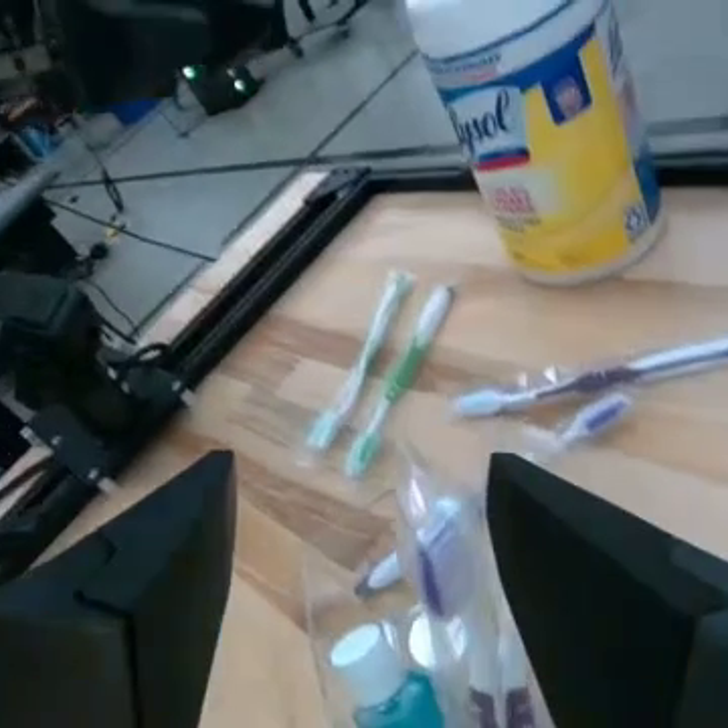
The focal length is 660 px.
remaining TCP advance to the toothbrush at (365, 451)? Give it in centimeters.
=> 30.1
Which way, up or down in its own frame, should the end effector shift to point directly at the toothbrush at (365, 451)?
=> down
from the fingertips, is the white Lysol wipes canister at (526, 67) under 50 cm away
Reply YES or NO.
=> YES
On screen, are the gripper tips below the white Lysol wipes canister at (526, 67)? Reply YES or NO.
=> YES
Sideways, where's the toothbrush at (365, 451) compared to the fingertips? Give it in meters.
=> 0.032 to the right
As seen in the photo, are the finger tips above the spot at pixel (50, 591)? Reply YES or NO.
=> YES
